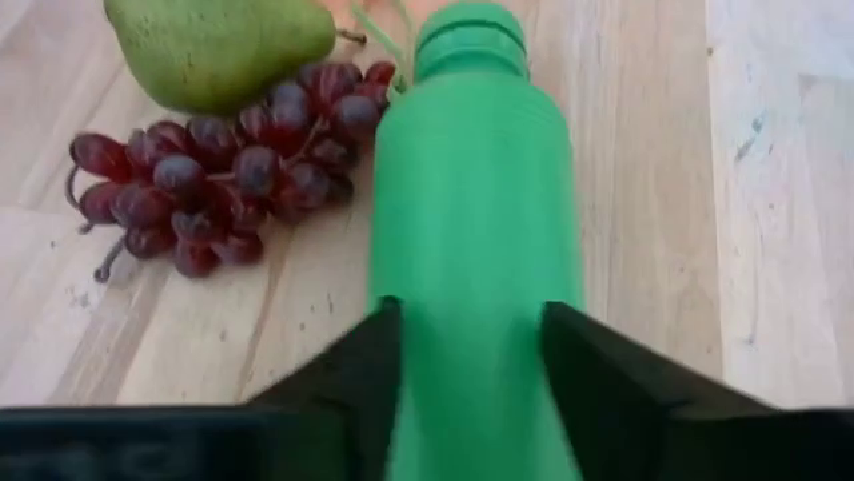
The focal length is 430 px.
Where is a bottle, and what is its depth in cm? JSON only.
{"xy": [475, 241], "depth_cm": 10.9}
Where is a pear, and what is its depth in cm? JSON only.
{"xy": [212, 48], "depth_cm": 17.0}
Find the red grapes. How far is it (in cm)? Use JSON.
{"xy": [212, 181], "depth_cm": 16.8}
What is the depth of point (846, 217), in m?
0.20
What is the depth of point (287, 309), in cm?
18.1
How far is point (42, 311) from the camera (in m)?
0.18
